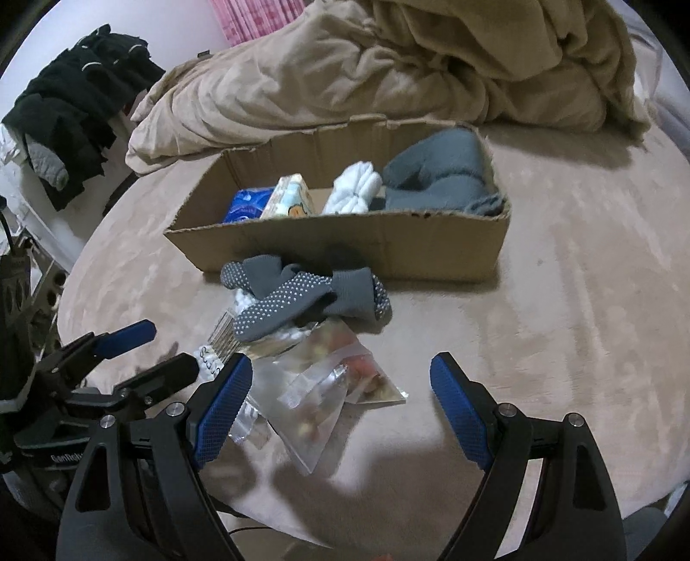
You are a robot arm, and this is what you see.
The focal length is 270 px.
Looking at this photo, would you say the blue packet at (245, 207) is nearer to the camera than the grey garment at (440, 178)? nope
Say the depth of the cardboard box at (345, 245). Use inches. around 6.3 inches
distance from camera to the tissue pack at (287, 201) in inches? around 7.5 inches
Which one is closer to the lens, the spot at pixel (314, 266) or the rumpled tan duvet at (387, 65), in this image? the spot at pixel (314, 266)
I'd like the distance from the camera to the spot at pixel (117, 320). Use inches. around 9.9 inches
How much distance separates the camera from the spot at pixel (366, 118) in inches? around 7.7 inches
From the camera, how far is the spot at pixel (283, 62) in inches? around 10.5 inches
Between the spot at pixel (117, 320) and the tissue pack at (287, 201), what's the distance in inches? around 11.0 inches
